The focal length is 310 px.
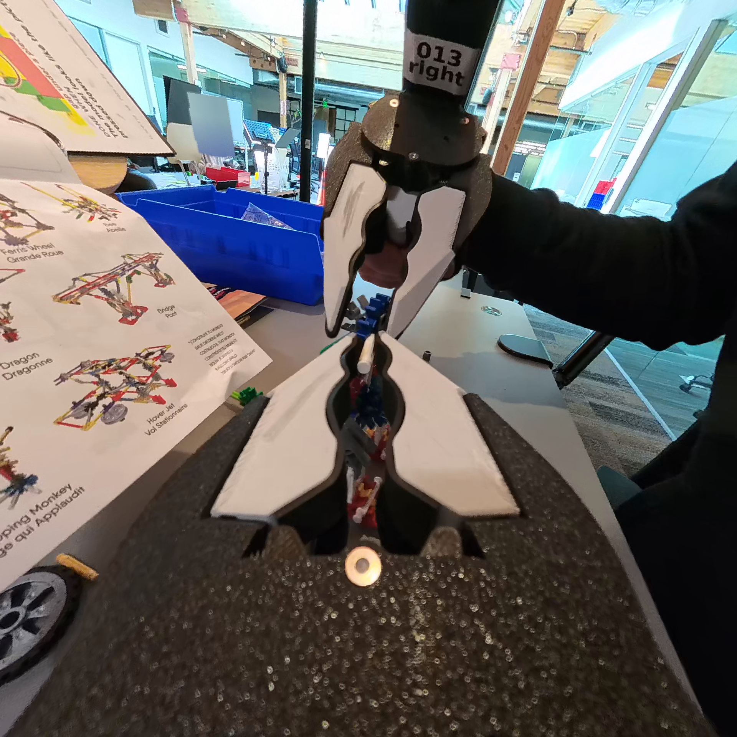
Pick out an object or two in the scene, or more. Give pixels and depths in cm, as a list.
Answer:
- white rod (366, 354): 13.0 cm

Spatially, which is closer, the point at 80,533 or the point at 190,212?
the point at 80,533

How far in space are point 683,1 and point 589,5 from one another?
1728mm

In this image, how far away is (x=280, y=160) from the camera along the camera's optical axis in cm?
297.6

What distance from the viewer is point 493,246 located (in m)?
0.265

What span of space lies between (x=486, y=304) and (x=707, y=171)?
3389 mm

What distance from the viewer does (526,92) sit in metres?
2.912

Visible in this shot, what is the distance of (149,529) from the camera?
0.060m

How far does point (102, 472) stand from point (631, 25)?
19.879ft

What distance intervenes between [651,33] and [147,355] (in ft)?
18.059

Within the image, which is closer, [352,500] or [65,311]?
[65,311]

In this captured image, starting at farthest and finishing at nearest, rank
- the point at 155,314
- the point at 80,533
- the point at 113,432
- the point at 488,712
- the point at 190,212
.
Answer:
the point at 190,212 > the point at 80,533 > the point at 155,314 > the point at 113,432 > the point at 488,712

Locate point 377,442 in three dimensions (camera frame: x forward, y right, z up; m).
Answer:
(0.221, 0.007, -0.053)

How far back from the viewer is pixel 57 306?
12.3cm

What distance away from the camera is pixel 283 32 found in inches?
196.51

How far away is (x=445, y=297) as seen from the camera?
571 millimetres

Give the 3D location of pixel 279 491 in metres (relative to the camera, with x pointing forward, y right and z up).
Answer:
(0.067, -0.019, -0.027)

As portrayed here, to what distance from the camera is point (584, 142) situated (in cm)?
432.8
